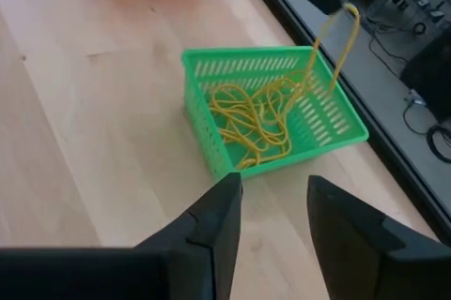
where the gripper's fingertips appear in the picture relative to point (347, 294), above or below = above
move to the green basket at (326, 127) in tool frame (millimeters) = 70 right, 50 down, 202 forward
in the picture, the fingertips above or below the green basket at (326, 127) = below
